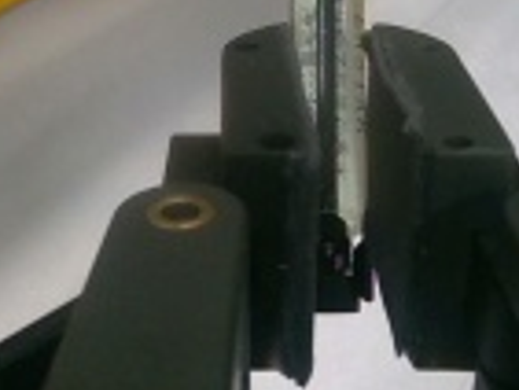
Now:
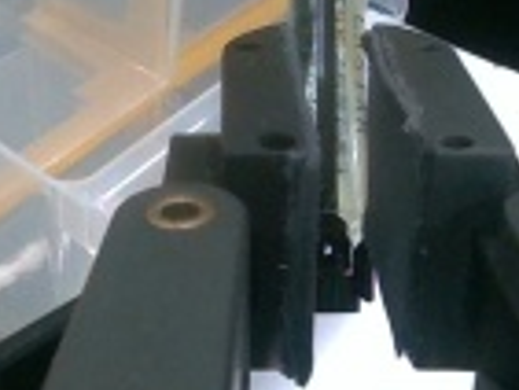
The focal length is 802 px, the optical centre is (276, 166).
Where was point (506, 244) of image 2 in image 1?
on the gripper
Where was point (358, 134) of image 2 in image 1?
moved
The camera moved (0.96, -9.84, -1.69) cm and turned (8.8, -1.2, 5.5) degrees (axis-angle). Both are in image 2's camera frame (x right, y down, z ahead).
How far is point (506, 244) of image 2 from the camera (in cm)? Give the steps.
Match in image 1: it moves with the camera, so can't triangulate
Depth by eye: about 7.8 cm
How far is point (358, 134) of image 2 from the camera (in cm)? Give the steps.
Match in image 1: it moved, so can't triangulate
Depth by eye: about 10.2 cm
